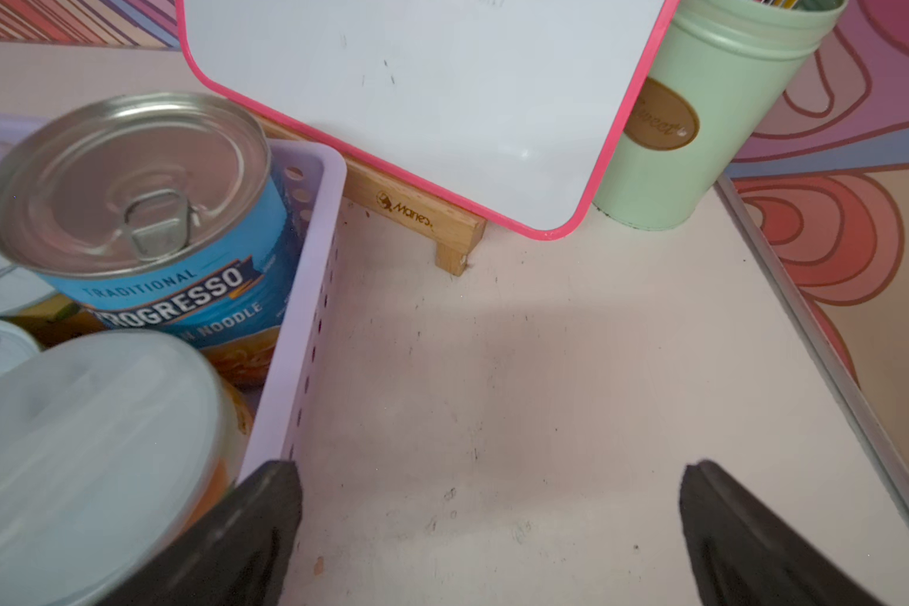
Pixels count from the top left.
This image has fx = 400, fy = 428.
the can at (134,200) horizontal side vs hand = Left.
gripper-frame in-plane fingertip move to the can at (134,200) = Left: 0.128 m, then up: 0.043 m.
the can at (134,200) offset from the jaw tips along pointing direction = 0.069 m.
